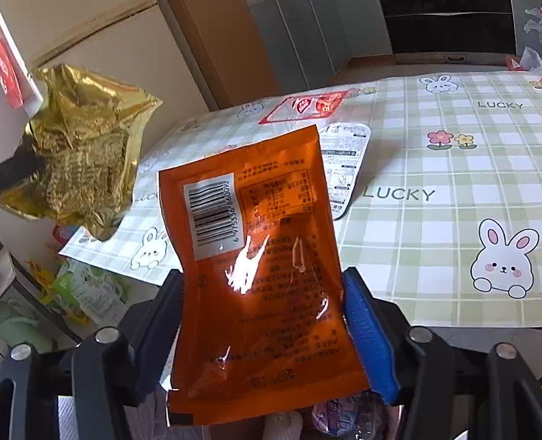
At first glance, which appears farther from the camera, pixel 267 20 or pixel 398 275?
pixel 267 20

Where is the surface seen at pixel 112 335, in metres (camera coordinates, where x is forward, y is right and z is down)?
(0.070, -0.041, 0.031)

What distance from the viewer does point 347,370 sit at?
9.8 cm

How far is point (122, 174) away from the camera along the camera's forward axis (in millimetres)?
198

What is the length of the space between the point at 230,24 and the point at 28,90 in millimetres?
721

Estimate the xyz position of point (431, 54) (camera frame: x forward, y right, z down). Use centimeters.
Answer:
(167.7, 109.4, -109.6)

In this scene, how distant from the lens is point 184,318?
113mm

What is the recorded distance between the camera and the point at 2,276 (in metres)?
0.76

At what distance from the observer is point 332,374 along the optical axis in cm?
9.8

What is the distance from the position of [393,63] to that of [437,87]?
1666mm

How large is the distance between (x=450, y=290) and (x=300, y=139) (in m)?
0.22

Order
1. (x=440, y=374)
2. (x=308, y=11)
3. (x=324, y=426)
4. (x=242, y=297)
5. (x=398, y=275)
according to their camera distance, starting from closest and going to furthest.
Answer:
1. (x=440, y=374)
2. (x=242, y=297)
3. (x=398, y=275)
4. (x=324, y=426)
5. (x=308, y=11)

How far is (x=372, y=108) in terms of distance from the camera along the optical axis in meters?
0.55

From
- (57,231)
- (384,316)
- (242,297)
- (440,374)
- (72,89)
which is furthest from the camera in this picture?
(57,231)

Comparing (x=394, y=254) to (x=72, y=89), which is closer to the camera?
(x=72, y=89)

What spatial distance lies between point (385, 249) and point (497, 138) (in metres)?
0.27

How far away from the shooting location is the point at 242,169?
0.437 ft

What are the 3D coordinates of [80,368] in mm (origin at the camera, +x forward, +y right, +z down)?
(58, -45, 36)

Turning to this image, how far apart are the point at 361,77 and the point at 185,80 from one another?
1.34 meters

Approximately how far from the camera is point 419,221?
322 mm

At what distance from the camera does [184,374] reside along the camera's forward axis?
3.98 inches

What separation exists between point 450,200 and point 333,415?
0.36 metres

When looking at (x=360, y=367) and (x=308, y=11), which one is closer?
(x=360, y=367)
